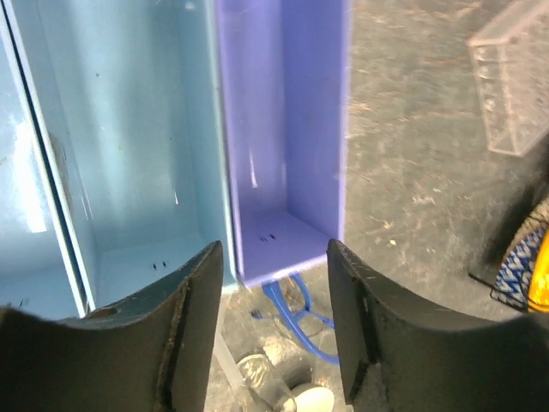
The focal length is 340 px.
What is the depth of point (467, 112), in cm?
35.1
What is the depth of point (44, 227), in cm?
20.4
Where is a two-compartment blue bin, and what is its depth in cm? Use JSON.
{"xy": [121, 72], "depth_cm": 19.6}
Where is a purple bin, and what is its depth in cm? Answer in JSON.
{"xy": [283, 47], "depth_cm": 23.4}
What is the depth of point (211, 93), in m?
0.16
